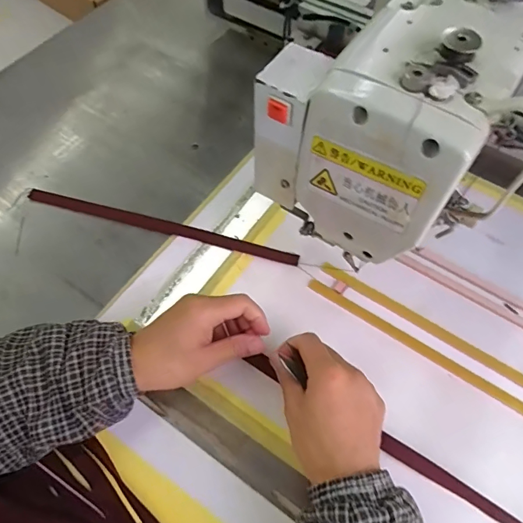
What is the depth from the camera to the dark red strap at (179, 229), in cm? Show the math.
Edge pixels: (27, 194), (299, 260)
True span across the line of sight ≈ 34.7 cm
Apparent span = √((299 - 27)² + (260 - 194)²) = 280 px
Focal length ≈ 420 px
Depth = focal length × true span / apparent span = 420 × 34.7 / 280 = 52.1 cm
